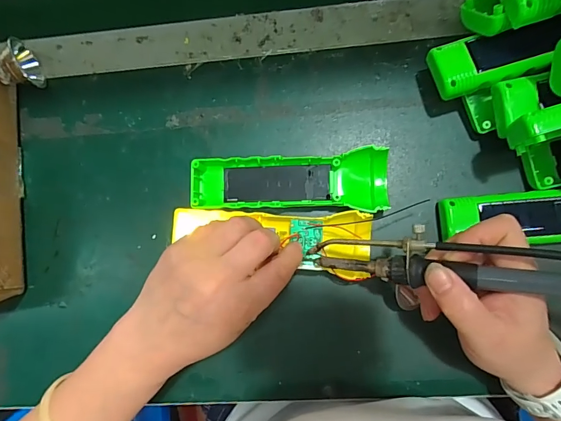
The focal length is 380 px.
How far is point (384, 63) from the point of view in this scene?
334 mm

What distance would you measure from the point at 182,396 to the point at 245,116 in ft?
0.81

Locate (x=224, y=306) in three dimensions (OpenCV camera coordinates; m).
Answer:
(-0.033, 0.057, 0.226)

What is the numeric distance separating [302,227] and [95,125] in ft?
0.71

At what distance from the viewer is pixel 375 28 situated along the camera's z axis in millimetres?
337

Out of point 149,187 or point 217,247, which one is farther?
point 149,187

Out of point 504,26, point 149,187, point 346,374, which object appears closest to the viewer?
point 504,26

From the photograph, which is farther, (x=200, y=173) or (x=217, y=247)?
(x=200, y=173)

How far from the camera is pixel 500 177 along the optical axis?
316 millimetres

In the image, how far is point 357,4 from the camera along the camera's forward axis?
0.34 metres

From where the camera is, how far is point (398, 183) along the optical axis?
32.3 centimetres

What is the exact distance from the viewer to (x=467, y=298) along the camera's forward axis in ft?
0.73

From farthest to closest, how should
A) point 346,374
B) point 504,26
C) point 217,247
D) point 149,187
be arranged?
point 149,187 > point 346,374 > point 504,26 > point 217,247

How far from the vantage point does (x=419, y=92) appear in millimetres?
330

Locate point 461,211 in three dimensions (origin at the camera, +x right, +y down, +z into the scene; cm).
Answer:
(14.1, 0.1, 29.8)

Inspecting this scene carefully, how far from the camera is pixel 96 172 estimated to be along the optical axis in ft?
1.15

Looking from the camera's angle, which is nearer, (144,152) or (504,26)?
(504,26)

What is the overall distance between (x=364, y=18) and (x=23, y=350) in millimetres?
424

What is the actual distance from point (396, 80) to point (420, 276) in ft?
0.58

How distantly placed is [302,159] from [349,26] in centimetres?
13.0

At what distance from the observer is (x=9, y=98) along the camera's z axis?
0.35 m

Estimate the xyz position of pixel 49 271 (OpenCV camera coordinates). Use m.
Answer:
(-0.209, 0.055, 0.346)

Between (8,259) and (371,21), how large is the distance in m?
0.37
